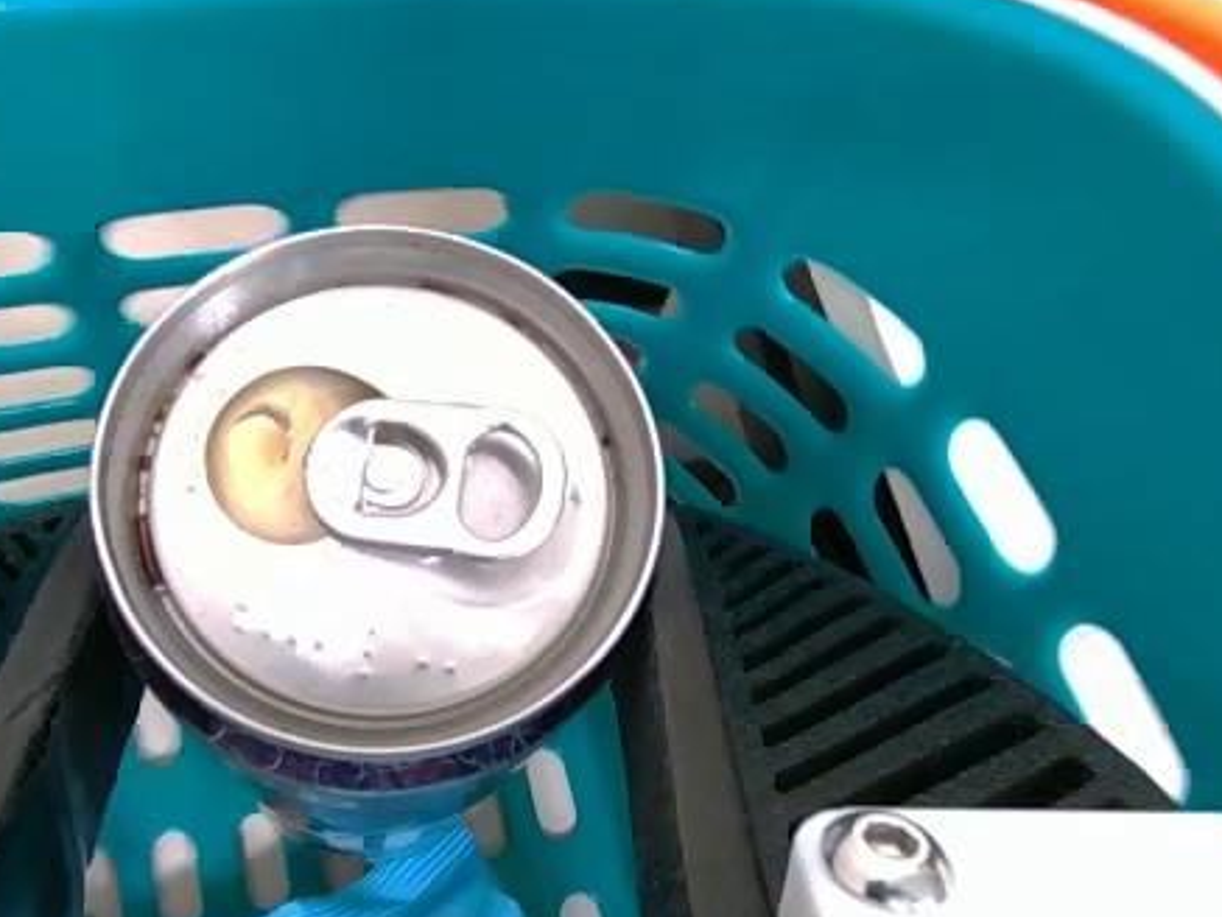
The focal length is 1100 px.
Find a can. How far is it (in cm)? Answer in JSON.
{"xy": [381, 471], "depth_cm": 10.7}
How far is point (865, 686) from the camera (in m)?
0.092
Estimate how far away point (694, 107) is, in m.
0.147
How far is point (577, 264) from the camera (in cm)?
17.8
